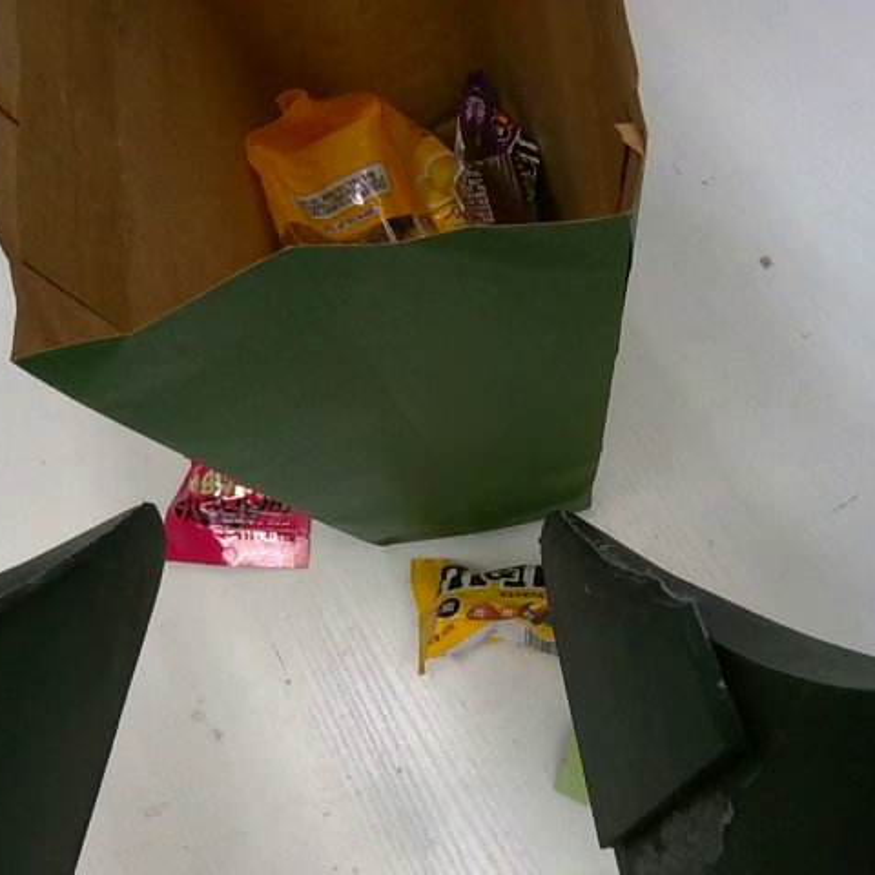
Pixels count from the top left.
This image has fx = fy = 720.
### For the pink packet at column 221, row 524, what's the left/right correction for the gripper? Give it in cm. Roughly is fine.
From here, 8 cm left.

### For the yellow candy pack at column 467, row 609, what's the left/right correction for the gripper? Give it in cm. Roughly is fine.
From here, 4 cm right.

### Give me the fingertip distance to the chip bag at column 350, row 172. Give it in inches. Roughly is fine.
The gap is 8 in.

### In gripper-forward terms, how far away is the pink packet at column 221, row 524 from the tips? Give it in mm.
It's 138 mm.

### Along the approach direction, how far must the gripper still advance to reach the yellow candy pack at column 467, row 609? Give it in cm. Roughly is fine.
About 6 cm along the axis.

